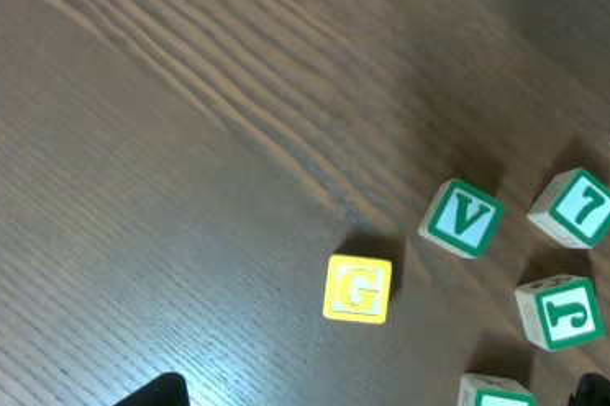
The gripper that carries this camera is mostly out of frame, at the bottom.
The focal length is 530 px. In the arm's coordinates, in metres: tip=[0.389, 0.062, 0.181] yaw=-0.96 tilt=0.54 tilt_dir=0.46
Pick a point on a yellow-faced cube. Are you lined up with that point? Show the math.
Yellow-faced cube: at (359, 274)
Going straight down, the gripper lands at: (343, 313)
Offset right in the image ≈ 0.008 m
Offset up in the image ≈ 0.018 m
Image right, in the arm's axes = (cos(yaw), sin(yaw)) = (cos(-0.96), sin(-0.96)) = (0.574, -0.819)
Image up, in the arm's axes = (-sin(yaw), cos(yaw)) = (0.819, 0.574)
Move = offset right × image right + offset up × image up = 0.008 × (0.574, -0.819) + 0.018 × (0.819, 0.574) = (0.019, 0.004) m
Target = tip + move = (0.389, 0.062) + (0.019, 0.004) = (0.408, 0.066) m
Distance to move = √(0.019² + 0.004²) = 0.019 m
Lined up (within 0.02 m)? 0.019 < 0.02, so yes
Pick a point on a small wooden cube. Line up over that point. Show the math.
Small wooden cube: at (497, 403)
Going straight down, the gripper lands at: (343, 313)
Offset right in the image ≈ 0.074 m
Offset up in the image ≈ -0.044 m
Image right, in the arm's axes = (cos(yaw), sin(yaw)) = (cos(-0.96), sin(-0.96)) = (0.574, -0.819)
Image up, in the arm's axes = (-sin(yaw), cos(yaw)) = (0.819, 0.574)
Move = offset right × image right + offset up × image up = 0.074 × (0.574, -0.819) + (-0.044) × (0.819, 0.574) = (0.006, -0.086) m
Target = tip + move = (0.389, 0.062) + (0.006, -0.086) = (0.395, -0.024) m
Distance to move = √(0.006² + (-0.086)²) = 0.086 m
Lined up before moving (within 0.02 m)? 0.086 ≥ 0.02, so no
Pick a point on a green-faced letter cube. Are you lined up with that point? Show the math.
Green-faced letter cube: at (578, 207)
Going straight down, the gripper lands at: (343, 313)
Offset right in the image ≈ 0.114 m
Offset up in the image ≈ 0.052 m
Image right, in the arm's axes = (cos(yaw), sin(yaw)) = (cos(-0.96), sin(-0.96)) = (0.574, -0.819)
Image up, in the arm's axes = (-sin(yaw), cos(yaw)) = (0.819, 0.574)
Move = offset right × image right + offset up × image up = 0.114 × (0.574, -0.819) + 0.052 × (0.819, 0.574) = (0.108, -0.064) m
Target = tip + move = (0.389, 0.062) + (0.108, -0.064) = (0.497, -0.002) m
Distance to move = √(0.108² + (-0.064)²) = 0.126 m
Lined up (within 0.02 m)? 0.126 ≥ 0.02, so no
